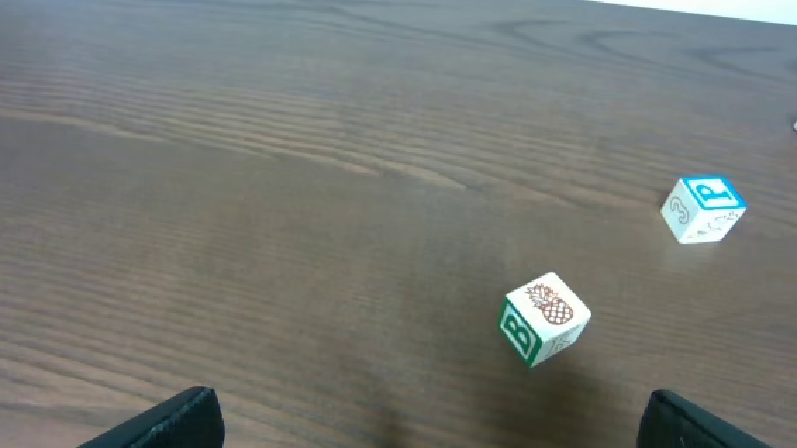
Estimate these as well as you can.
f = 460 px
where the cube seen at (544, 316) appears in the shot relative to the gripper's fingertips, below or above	above
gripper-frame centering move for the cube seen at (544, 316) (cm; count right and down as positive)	5, 5
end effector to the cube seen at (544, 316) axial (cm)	11
